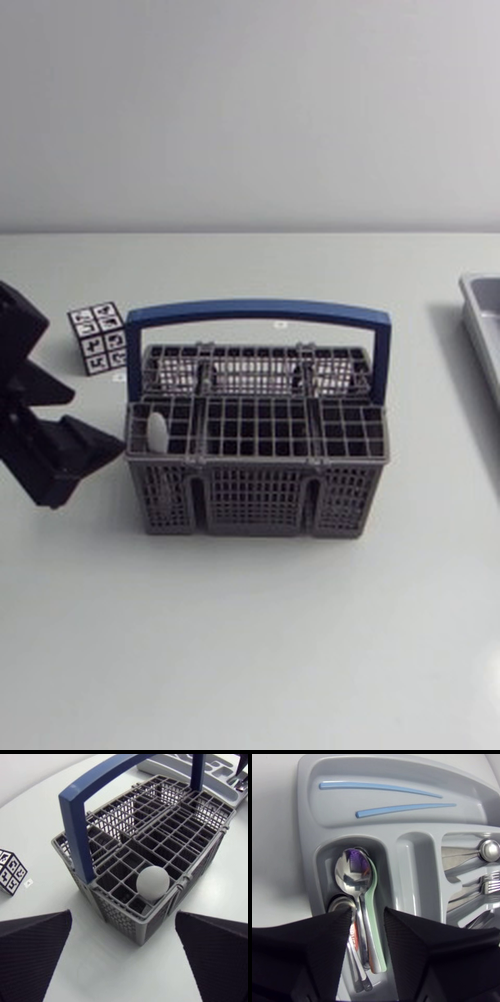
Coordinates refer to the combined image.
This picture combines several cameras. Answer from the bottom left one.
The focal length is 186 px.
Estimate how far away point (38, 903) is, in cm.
29.8
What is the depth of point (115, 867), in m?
0.180
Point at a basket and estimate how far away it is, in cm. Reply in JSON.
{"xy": [139, 825], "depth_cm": 21.5}
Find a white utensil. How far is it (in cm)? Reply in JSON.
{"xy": [154, 883], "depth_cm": 14.2}
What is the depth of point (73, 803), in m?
0.110
